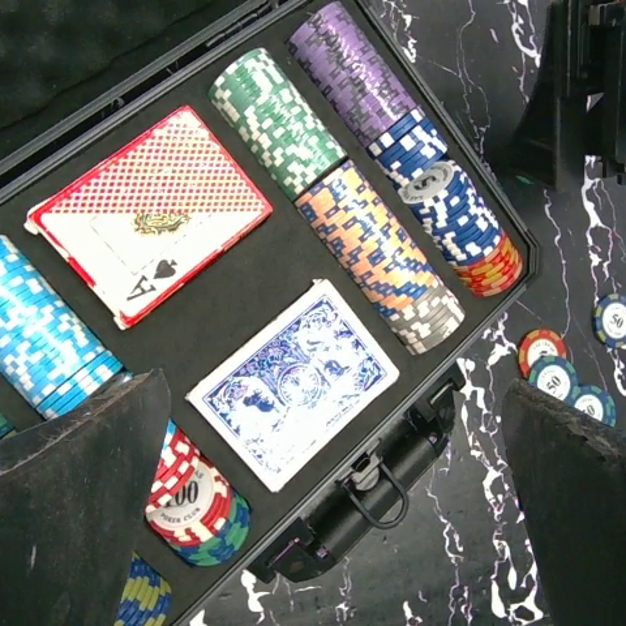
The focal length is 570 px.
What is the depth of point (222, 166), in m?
0.272
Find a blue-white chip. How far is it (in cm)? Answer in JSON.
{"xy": [616, 318], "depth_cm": 41.7}
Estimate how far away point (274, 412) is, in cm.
27.7
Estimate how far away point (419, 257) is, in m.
0.296
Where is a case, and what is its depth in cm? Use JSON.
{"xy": [258, 277], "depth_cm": 28.3}
